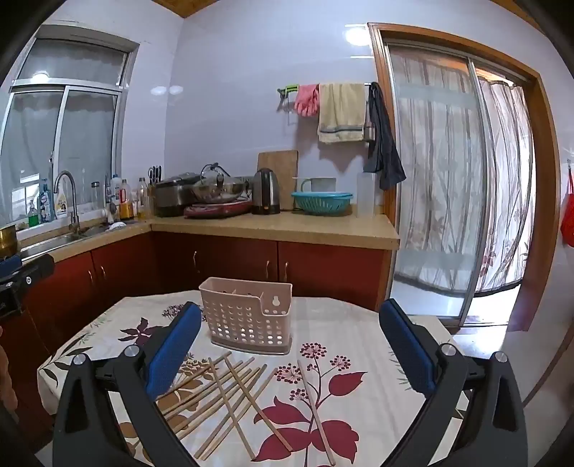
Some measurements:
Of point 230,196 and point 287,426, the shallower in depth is point 287,426.
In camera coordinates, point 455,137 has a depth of 1006 mm.
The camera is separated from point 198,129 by 1404 mm.
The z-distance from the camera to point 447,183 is 1102 mm.
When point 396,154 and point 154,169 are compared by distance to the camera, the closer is point 396,154.
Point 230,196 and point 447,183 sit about 1322 mm from each other.
